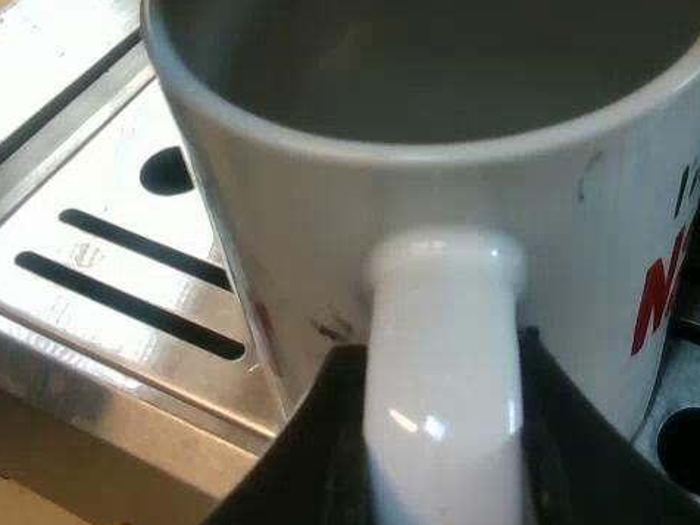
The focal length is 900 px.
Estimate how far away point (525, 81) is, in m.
0.173
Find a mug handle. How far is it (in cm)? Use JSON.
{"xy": [444, 334], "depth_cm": 9.8}
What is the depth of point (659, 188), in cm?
11.9
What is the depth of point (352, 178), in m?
0.105
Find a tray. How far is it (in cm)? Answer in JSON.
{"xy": [84, 202], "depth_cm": 24.3}
